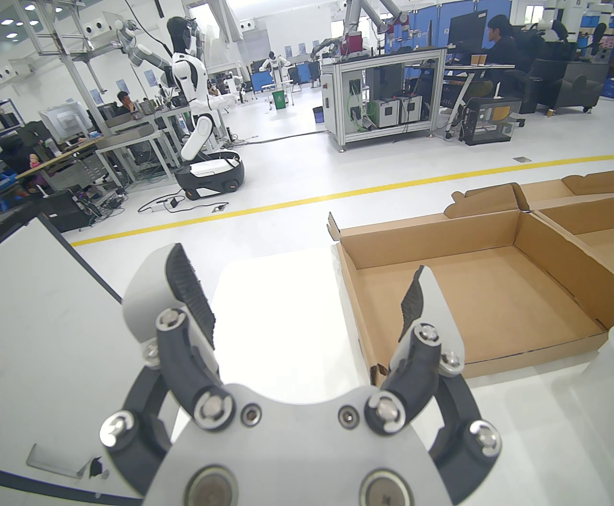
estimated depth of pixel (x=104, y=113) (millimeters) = 3229
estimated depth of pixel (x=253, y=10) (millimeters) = 4615
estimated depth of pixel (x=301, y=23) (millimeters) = 4598
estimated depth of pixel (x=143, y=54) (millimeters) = 2347
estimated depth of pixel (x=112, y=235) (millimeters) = 2226
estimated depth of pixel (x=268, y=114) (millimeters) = 4972
